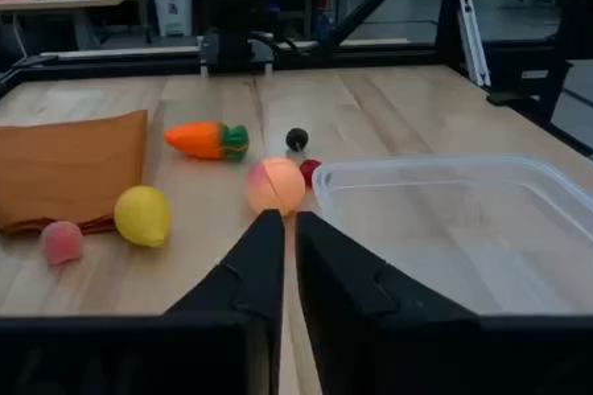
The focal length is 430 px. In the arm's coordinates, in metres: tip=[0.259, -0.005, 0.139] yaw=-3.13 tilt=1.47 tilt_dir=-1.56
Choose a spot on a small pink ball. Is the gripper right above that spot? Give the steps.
Small pink ball: pixel (62, 241)
Going straight down, the gripper lands: below the image
Gap right in the image ≈ -0.155 m
Gap up in the image ≈ 0.174 m
Image right, in the arm's axes = (cos(yaw), sin(yaw)) = (cos(-3.13), sin(-3.13)) = (-1.000, -0.012)
Image up, in the arm's axes = (-sin(yaw), cos(yaw)) = (0.012, -1.000)
Move = gap right × image right + gap up × image up = -0.155 × (-1.000, -0.012) + 0.174 × (0.012, -1.000) = (0.157, -0.172) m
Goal = tip + move = (0.259, -0.005) + (0.157, -0.172) = (0.416, -0.177) m
Distance to move = √(0.157² + (-0.172)²) = 0.233 m
Lined up (within 0.02 m)? 0.233 ≥ 0.02, so no
